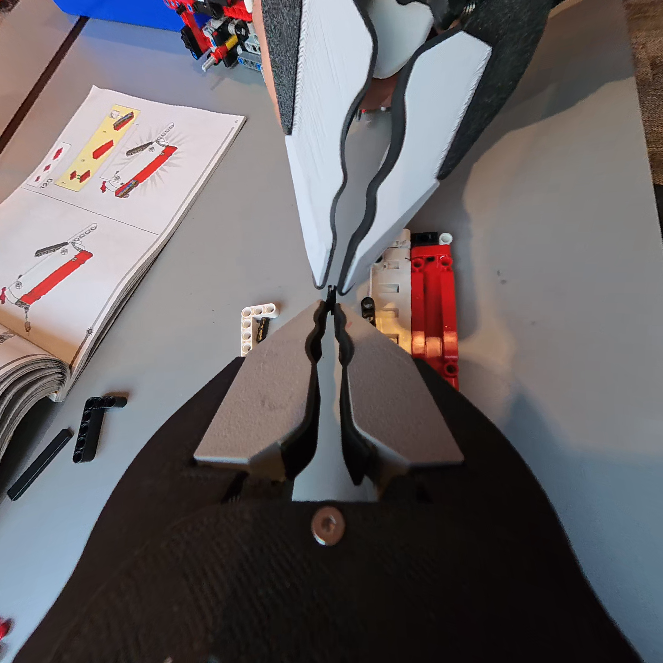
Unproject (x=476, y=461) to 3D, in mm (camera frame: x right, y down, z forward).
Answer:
(34, 30, 64)

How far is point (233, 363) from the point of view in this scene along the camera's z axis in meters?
0.093

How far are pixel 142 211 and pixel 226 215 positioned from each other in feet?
0.257

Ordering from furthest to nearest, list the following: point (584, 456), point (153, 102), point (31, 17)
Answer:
point (31, 17) > point (153, 102) > point (584, 456)

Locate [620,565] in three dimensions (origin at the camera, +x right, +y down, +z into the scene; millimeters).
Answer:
(124, 101, 120)

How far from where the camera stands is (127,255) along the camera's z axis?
8.59 inches

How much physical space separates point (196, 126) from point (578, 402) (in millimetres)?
356

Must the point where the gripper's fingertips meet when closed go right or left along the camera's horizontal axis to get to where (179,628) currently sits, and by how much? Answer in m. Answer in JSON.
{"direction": "left", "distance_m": 0.021}

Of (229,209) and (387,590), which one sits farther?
(229,209)

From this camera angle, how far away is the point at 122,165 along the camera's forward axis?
258 millimetres

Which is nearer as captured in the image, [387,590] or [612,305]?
[387,590]

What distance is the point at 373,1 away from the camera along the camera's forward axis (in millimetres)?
100

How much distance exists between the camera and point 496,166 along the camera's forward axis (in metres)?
0.191

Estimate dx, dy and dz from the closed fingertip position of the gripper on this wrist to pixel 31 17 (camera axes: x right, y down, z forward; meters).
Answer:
(-0.426, -0.431, 0.243)

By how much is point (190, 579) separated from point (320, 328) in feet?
0.277

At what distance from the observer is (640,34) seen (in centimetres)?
104.0

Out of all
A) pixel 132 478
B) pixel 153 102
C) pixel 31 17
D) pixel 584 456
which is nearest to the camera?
pixel 132 478

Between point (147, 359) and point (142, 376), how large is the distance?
12 mm

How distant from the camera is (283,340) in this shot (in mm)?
104

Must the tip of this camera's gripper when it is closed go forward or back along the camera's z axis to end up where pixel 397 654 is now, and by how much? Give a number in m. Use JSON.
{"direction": "back", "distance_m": 0.115}

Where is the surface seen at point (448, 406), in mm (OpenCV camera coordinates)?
(33, 21, 78)

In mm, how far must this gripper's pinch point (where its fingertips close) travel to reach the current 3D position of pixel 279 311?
49

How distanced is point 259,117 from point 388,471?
0.299 m

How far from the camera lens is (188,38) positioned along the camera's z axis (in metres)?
0.261

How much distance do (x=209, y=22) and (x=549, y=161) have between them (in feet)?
1.105

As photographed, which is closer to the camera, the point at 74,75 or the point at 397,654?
the point at 397,654

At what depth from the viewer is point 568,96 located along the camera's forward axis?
0.649 feet
